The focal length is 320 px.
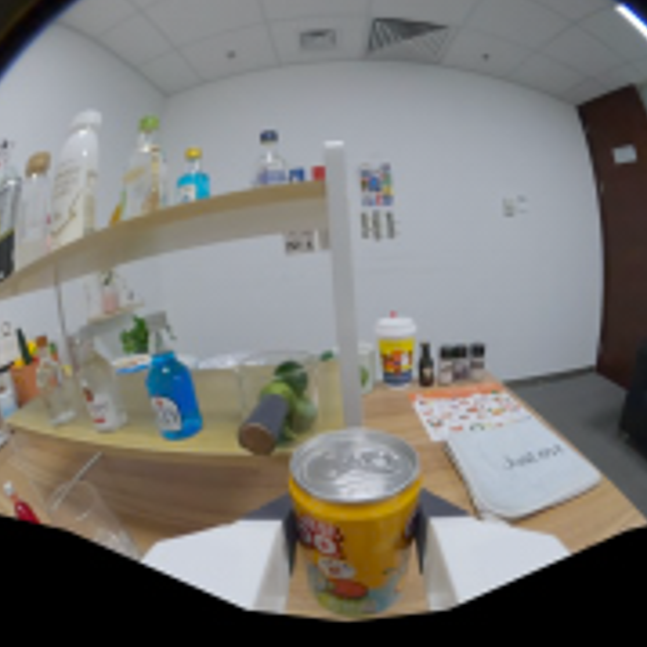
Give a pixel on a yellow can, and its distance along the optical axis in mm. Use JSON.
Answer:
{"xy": [356, 518], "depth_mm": 84}

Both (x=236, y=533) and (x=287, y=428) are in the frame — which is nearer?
(x=236, y=533)

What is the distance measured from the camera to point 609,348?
1845 mm

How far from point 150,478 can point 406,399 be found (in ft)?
1.62

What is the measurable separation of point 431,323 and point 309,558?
2045mm

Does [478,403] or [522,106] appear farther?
[522,106]

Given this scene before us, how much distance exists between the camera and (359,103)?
1.74 metres

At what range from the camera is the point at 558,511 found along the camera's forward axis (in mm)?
236

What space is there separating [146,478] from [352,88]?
7.649 ft

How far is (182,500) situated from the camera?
1.140 ft

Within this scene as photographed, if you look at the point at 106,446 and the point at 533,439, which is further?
the point at 533,439

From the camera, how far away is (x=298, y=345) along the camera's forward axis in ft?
6.76

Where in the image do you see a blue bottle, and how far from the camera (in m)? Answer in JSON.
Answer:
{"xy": [171, 399], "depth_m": 0.214}

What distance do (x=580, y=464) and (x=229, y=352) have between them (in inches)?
80.77

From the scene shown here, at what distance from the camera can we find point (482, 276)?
193.7 centimetres

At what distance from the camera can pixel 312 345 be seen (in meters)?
2.06

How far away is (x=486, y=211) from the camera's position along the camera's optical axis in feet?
6.06

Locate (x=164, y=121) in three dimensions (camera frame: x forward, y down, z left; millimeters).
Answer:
(1778, -1546, 1238)

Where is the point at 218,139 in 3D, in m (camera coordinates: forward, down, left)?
(1.813, -1.270, 0.740)
